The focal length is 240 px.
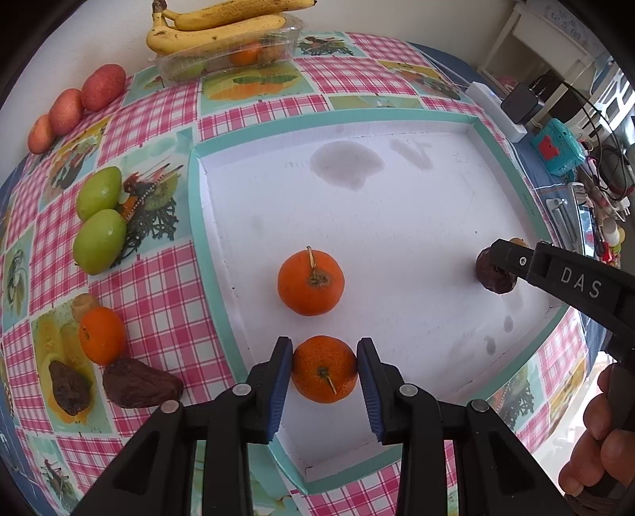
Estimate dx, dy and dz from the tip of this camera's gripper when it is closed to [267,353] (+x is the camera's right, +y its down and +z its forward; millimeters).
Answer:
(-32, 9, 7)

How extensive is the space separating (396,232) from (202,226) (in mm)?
130

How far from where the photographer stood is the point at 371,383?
0.09 m

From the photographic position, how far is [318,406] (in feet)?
0.44

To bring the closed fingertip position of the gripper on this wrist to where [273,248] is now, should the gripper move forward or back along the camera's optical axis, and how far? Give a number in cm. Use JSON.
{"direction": "forward", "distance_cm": 2.2}

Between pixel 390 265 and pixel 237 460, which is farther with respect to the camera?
pixel 390 265

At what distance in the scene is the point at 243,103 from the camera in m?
0.18

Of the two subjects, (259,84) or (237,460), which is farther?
(259,84)

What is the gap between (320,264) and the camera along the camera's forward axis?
0.399 feet

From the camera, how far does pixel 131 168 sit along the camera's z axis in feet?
0.51

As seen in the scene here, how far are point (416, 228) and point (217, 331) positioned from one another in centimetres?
14.9

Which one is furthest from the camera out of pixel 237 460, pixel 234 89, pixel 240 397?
pixel 234 89

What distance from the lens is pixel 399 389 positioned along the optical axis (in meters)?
0.07

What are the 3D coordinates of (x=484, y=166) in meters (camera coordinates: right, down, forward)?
(0.180, -0.125, 0.204)

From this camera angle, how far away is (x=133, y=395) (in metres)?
0.10

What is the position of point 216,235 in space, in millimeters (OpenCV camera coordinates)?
(-70, -29, 149)

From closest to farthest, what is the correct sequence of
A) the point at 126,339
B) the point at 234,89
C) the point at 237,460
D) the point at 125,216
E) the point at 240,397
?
the point at 237,460
the point at 240,397
the point at 126,339
the point at 125,216
the point at 234,89

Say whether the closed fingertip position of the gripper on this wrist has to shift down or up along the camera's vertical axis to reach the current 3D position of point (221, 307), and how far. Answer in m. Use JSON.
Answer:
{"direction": "up", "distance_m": 0.020}

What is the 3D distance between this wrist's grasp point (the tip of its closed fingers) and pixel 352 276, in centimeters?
4.8

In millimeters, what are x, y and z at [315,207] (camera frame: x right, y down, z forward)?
(-4, -50, 163)

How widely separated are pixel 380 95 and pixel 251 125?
14.4 cm

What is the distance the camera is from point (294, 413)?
5.13 inches

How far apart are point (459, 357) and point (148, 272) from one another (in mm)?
231

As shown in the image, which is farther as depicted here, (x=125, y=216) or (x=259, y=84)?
(x=259, y=84)

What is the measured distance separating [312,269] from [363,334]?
0.183ft

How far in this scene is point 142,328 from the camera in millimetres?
131

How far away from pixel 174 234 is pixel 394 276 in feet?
0.51
